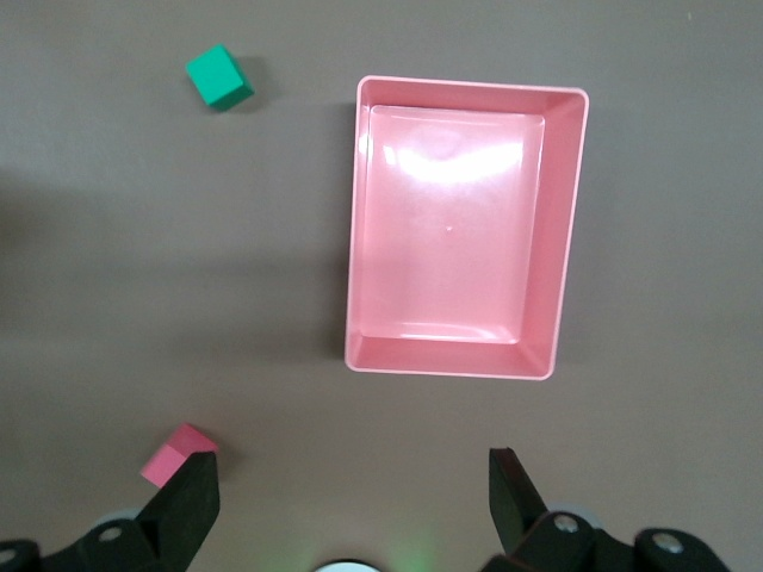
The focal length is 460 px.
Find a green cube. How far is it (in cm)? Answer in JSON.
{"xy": [218, 78], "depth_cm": 51.3}
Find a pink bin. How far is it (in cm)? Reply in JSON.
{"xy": [467, 167], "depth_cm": 58.0}
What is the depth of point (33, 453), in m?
0.664
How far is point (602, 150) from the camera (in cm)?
57.5
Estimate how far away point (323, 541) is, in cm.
69.6
